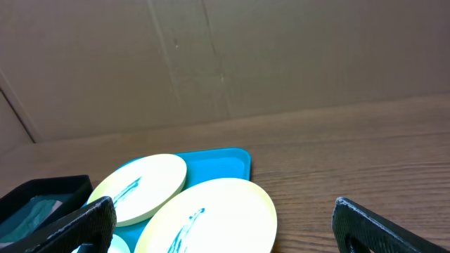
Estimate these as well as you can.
| wrist frame vert delta from the gripper axis to the smeared plate at column 218, row 218 | Down by 18.2 centimetres |
| gripper lateral delta to the smeared plate at column 218, row 218 | Left by 0.8 centimetres |
| jaw tip to the blue tray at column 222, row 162 distance | 36.3 centimetres |
